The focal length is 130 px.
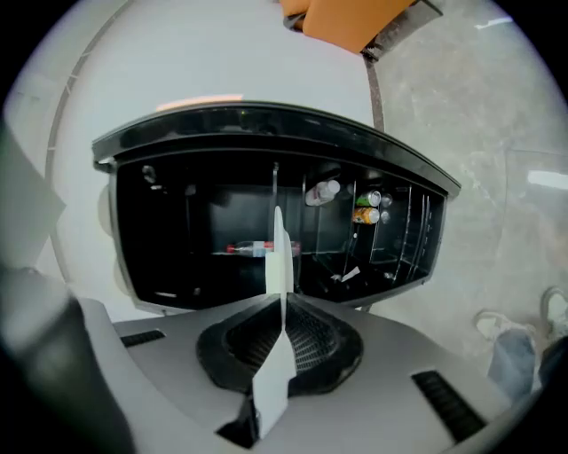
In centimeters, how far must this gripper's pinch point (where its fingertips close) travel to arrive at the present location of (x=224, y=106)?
22.4

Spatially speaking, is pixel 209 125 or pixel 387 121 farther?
pixel 387 121

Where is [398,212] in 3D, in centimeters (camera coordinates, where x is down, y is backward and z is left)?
(-5.8, -43.7, -45.0)

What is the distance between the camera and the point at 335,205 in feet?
1.811

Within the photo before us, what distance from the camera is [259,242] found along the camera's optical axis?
49.9 cm

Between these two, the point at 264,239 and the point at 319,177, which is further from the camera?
the point at 264,239

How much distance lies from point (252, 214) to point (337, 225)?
0.367 m

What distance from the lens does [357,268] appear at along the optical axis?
394 mm

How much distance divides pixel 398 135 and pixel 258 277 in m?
0.931

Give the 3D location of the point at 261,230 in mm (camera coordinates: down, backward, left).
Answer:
(16, -533, 94)

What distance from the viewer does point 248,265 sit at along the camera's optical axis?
443mm

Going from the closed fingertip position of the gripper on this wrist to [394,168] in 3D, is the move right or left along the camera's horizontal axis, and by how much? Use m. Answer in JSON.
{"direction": "right", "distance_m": 0.258}

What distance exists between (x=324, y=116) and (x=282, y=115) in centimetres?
5.9

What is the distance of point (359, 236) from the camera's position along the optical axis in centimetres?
54.4

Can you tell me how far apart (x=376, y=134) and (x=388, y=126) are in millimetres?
684

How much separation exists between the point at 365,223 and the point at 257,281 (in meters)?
0.426

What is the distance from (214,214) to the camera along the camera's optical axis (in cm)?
49.5

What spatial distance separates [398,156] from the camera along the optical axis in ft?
0.684

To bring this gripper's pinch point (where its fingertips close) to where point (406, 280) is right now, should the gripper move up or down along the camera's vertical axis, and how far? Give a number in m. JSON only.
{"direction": "down", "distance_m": 0.134}

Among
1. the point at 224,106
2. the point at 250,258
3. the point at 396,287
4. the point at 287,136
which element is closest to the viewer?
the point at 224,106

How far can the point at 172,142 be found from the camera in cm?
15.9

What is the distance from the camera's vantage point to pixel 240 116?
5.73 inches

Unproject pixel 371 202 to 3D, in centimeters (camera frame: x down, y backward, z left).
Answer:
(-8.7, -43.0, -30.9)

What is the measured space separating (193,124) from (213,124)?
0.032 metres

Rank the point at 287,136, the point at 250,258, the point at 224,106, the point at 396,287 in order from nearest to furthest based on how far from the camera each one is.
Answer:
the point at 224,106
the point at 287,136
the point at 396,287
the point at 250,258

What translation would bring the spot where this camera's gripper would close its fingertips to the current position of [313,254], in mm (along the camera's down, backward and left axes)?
(66, -450, -129)
